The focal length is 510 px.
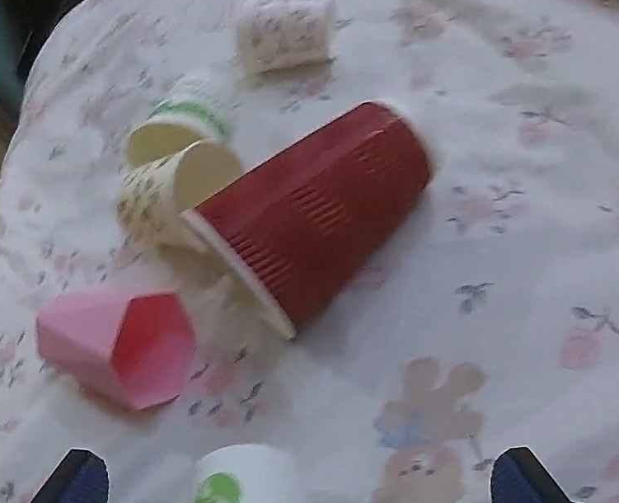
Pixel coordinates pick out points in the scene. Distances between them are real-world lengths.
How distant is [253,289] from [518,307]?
0.437 feet

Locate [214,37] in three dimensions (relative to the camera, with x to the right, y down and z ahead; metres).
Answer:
(-0.096, -0.224, 0.489)

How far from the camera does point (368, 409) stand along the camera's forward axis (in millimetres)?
242

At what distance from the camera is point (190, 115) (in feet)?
1.093

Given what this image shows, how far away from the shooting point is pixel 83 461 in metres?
0.099

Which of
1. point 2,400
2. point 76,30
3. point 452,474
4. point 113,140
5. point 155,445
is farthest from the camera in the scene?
point 76,30

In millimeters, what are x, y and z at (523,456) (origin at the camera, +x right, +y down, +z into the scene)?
(50, 46, 102)

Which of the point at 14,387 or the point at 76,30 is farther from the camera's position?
the point at 76,30

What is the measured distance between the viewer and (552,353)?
22.3cm

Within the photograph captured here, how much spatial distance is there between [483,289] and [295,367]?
0.360 feet

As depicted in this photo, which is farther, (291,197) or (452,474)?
(291,197)

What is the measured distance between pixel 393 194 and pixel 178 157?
5.03 inches

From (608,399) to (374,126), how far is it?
179 mm

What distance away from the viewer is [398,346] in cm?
25.6

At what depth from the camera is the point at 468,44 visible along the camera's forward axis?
36.0cm

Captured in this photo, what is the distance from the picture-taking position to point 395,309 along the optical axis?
0.268m

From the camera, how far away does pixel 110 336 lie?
0.247m

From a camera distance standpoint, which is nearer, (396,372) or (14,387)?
(396,372)

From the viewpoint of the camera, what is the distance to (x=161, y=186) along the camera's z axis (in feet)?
0.957

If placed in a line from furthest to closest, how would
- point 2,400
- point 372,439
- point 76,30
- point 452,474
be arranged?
1. point 76,30
2. point 2,400
3. point 372,439
4. point 452,474

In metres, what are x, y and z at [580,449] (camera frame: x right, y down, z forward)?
(0.122, 0.084, 0.189)

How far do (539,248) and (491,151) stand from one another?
78mm
